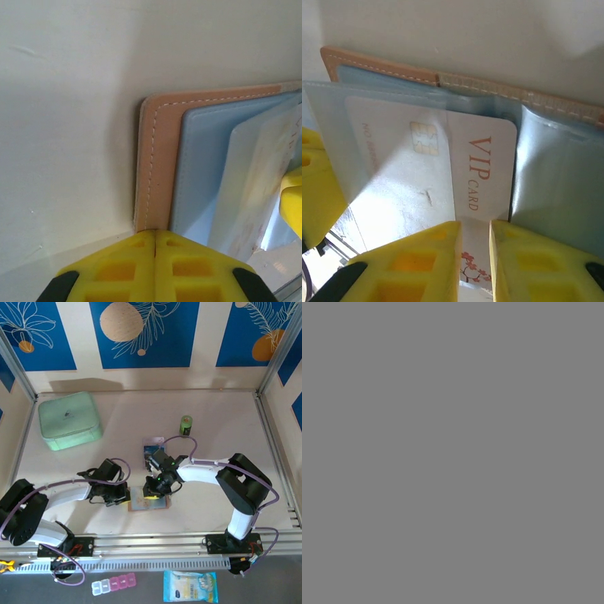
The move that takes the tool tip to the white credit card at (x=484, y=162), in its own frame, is 2 mm to the right, 31 mm up and 3 mm back.
